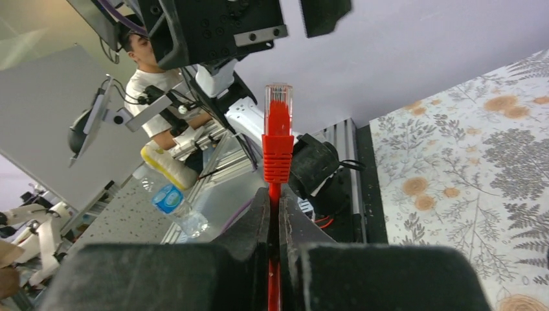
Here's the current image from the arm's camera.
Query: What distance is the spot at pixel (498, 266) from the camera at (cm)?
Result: approx. 30.2 cm
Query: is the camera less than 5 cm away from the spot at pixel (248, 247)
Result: no
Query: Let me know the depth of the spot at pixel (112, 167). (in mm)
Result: approx. 2154 mm
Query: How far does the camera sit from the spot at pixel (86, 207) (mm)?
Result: approx. 1884 mm
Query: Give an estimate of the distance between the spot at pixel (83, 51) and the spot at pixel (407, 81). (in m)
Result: approx. 2.547 m
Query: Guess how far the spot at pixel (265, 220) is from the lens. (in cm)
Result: approx. 9.8 cm
